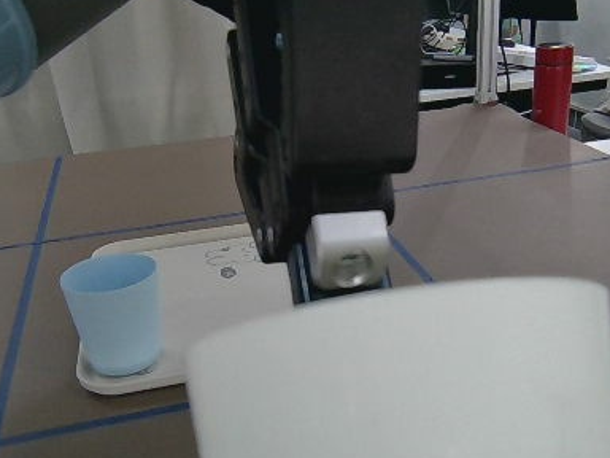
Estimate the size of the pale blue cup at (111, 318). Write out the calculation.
Real size ≈ 10.2 cm
Endpoints: (108, 255), (115, 375)
Size in the image = √((115 - 108)² + (375 - 255)²) = 120 px
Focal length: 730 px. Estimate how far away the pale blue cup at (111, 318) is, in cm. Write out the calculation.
Depth = focal length × real size / size in the image = 730 × 10.2 / 120 = 62.0 cm
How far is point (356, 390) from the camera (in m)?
0.131
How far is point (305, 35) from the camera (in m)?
0.171
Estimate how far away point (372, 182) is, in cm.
19.3
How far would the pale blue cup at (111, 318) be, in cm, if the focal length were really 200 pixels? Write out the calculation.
Depth = focal length × real size / size in the image = 200 × 10.2 / 120 = 17.0 cm
